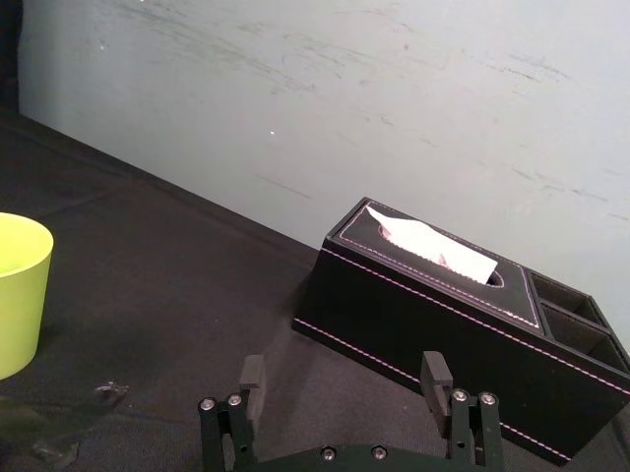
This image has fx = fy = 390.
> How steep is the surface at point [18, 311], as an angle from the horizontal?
83 deg
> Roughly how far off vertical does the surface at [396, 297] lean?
1 deg
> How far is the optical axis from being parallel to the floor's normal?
63 deg
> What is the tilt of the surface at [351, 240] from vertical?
87 deg
